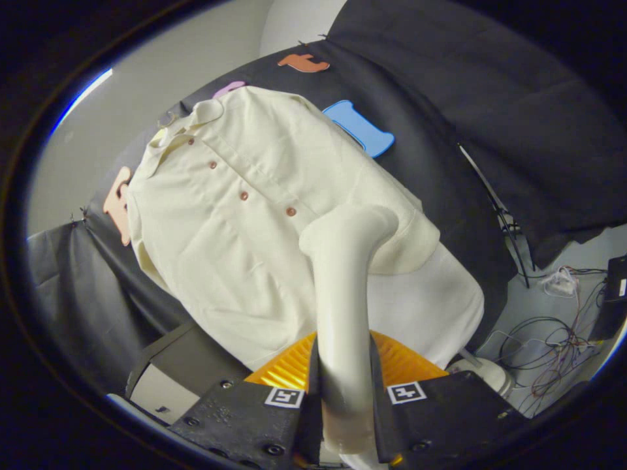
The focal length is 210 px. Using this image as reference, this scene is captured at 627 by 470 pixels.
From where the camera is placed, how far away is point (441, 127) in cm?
63.4

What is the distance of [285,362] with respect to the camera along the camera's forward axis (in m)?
0.097

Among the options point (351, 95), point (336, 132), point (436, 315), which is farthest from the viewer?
point (351, 95)

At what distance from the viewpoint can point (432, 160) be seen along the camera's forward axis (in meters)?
0.618

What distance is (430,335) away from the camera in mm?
244

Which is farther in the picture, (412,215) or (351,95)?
(351,95)

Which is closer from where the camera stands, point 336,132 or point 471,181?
point 336,132

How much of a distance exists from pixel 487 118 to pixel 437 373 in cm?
82.0

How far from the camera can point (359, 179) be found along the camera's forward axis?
288 millimetres

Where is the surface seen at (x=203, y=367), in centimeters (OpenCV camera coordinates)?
(-17.3, 21.4, 22.3)

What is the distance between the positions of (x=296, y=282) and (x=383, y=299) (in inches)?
4.77

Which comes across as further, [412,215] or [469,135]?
[469,135]

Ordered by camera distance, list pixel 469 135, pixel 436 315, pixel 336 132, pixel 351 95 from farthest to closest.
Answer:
1. pixel 351 95
2. pixel 469 135
3. pixel 336 132
4. pixel 436 315

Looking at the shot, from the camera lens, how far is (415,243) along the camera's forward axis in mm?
258

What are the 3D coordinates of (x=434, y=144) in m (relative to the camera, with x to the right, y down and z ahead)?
(0.420, -0.386, 0.618)

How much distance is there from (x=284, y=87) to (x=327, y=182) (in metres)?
0.748

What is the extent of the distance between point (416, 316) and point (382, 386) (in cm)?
22.7

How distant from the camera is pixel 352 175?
29.2cm

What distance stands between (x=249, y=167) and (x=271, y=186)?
0.191 feet

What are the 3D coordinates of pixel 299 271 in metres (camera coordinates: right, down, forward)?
(-0.019, 0.054, 0.279)

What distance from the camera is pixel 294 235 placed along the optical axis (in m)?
0.292

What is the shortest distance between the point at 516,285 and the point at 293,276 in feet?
4.211

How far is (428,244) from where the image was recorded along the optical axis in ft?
0.842
